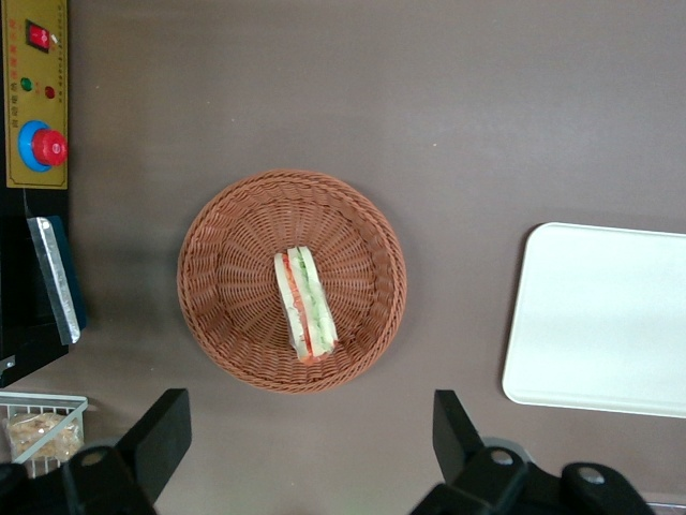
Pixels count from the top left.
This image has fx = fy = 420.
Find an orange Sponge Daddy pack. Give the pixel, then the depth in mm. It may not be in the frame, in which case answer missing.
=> missing
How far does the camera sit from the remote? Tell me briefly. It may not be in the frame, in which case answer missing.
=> missing
Tell me the distance from the camera to the sandwich. Tell me briefly. It may not be in the frame, in which case answer missing.
=> Around 500 mm.
What's the actual width across the basket at <225, 280>? Tell me briefly. It may not be in the frame, in which case answer missing.
=> My estimate is 289 mm.
